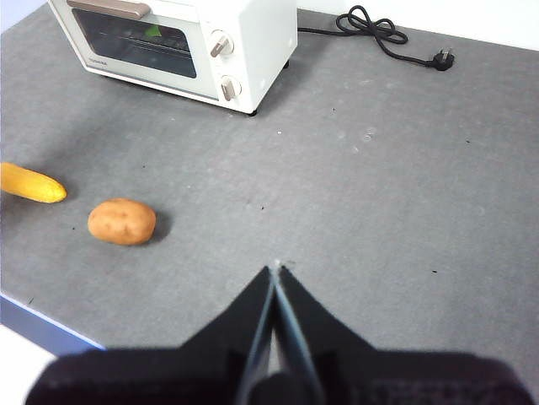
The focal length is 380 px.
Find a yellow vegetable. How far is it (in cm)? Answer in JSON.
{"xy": [21, 181], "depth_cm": 57.0}
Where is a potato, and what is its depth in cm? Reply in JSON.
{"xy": [120, 221], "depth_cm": 50.2}
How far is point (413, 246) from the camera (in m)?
0.516
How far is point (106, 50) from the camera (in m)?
0.672
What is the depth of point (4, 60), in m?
0.818
